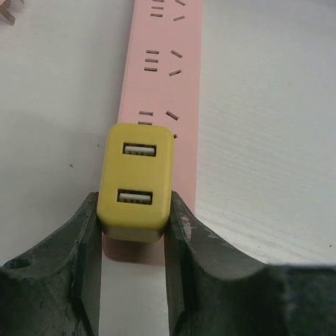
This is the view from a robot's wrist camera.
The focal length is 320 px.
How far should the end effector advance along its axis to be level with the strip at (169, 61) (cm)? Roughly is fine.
8 centimeters

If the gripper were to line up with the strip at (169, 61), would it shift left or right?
Right

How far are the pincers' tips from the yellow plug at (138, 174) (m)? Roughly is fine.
0.04 meters

